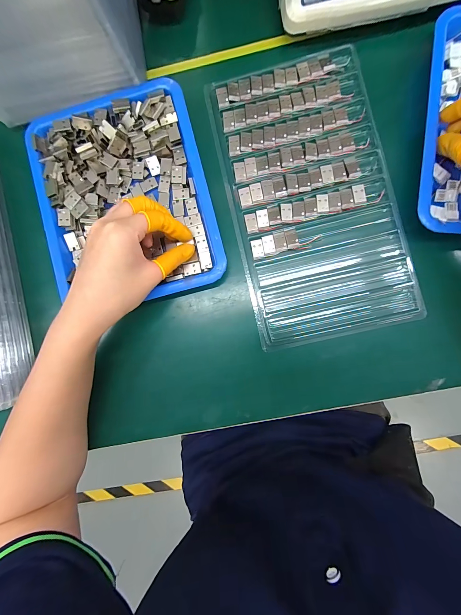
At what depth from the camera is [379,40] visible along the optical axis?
274mm

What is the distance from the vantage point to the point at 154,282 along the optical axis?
243mm

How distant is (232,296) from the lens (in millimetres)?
284

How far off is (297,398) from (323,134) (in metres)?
0.27

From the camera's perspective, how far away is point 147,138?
275mm

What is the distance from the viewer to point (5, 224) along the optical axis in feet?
0.97

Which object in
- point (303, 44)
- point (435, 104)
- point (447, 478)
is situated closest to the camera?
point (435, 104)

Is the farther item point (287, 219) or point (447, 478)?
point (447, 478)

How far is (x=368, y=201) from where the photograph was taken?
267 millimetres

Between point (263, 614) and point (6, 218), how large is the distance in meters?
0.43

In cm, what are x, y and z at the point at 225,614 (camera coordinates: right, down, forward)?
(-0.3, 21.3, 18.4)

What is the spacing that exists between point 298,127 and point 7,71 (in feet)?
1.01

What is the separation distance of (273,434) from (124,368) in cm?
25.1

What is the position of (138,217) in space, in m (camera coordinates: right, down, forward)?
(-0.076, -0.074, 0.220)

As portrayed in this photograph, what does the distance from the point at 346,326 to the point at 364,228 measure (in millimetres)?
102

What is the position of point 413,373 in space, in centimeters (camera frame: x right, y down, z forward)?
(18.4, 6.6, 26.7)

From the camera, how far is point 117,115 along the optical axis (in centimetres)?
27.2

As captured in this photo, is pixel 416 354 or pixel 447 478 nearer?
pixel 416 354

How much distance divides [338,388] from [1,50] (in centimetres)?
48.8

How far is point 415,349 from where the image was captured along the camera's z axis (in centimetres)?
26.7

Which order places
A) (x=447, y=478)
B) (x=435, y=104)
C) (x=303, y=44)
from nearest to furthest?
1. (x=435, y=104)
2. (x=303, y=44)
3. (x=447, y=478)

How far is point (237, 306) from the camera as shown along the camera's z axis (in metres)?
0.28

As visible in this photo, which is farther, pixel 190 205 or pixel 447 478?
pixel 447 478
